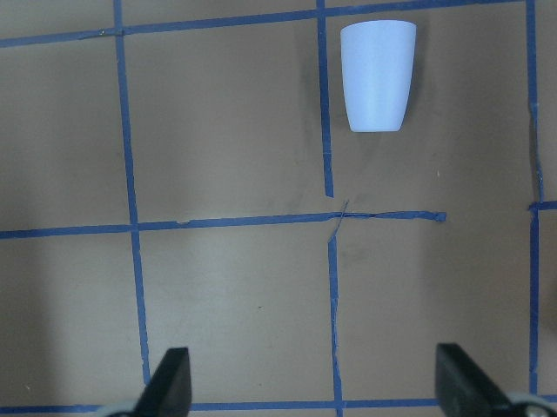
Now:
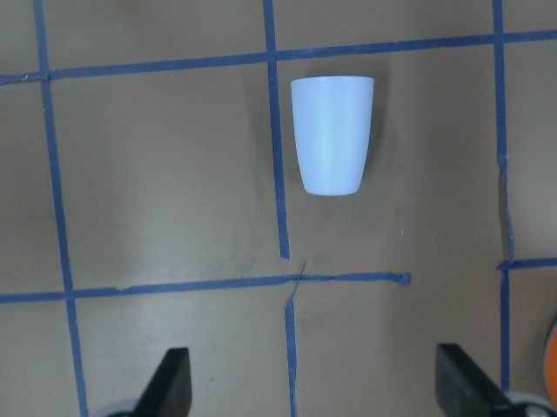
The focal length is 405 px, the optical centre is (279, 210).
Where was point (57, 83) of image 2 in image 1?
[130, 38]
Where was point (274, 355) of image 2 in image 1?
[317, 287]
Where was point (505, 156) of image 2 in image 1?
[535, 104]
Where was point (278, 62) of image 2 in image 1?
[327, 18]
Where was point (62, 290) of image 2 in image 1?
[128, 223]
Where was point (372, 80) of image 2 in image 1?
[415, 26]
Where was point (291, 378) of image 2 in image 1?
[332, 308]
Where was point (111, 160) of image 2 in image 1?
[175, 106]
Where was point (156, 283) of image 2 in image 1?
[212, 218]
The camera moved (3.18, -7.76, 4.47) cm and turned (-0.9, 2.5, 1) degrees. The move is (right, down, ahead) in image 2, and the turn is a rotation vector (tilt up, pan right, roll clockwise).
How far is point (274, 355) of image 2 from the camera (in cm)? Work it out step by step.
Match in image 1: (317, 287)
Lens distortion: small
Corrected for the turn = (317, 287) rotated by (0.9, -2.5, -1) degrees = (300, 280)
Parallax in y = 280 − 355 = -75 px
Pixels from centre = 280 − 210 = 70 px
Depth = (focal length × move down − pixels from centre × move ahead) ÷ parallax = (405 × (-7.76) − 70 × 4.47) ÷ (-75) = (-3142.8 − 312.9) ÷ (-75) = -3455.7 ÷ (-75) = 46.1 cm
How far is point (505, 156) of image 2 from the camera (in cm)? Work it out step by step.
Match in image 1: (535, 104)
Lens distortion: small
Corrected for the turn = (535, 104) rotated by (0.9, -2.5, -1) degrees = (510, 96)
Parallax in y = 96 − 156 = -60 px
Pixels from centre = 96 − 210 = -114 px
Depth = (focal length × move down − pixels from centre × move ahead) ÷ parallax = (405 × (-7.76) − (-114) × 4.47) ÷ (-60) = (-3142.8 − (-509.58)) ÷ (-60) = -2633.22 ÷ (-60) = 43.9 cm
